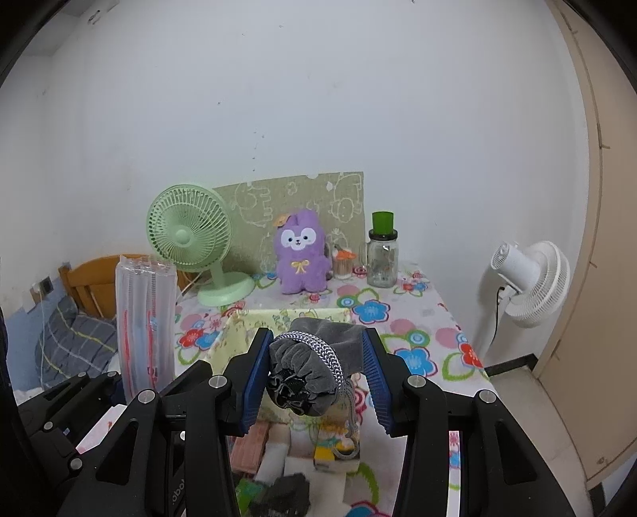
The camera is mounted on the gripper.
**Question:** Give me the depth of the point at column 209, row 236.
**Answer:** 50.0 centimeters

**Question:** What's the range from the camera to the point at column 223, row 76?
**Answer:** 50.6 centimeters

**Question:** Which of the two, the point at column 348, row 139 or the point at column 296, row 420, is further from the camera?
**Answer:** the point at column 348, row 139

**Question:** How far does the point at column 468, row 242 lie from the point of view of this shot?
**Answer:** 70.3 centimeters

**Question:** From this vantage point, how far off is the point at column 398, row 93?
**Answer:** 52.2 centimeters

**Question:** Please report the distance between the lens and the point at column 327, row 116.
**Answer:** 56.9 centimeters

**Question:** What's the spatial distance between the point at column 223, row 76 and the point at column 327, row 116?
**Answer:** 34.0 centimeters

